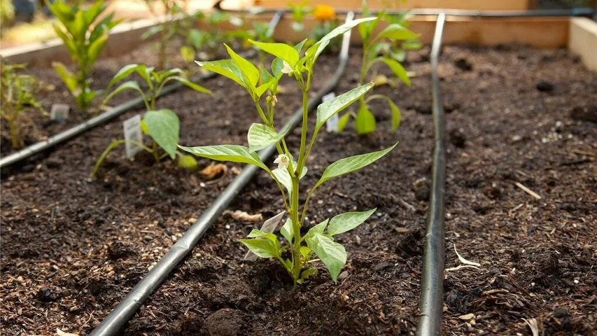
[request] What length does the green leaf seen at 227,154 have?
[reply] 7.8 centimetres
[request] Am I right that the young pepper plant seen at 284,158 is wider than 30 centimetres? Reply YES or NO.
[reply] NO
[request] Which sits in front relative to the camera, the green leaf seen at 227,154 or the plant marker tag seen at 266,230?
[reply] the green leaf
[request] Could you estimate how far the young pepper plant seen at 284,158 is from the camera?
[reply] 68.5 centimetres
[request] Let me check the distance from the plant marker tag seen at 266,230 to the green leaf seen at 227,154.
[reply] 13.2 centimetres
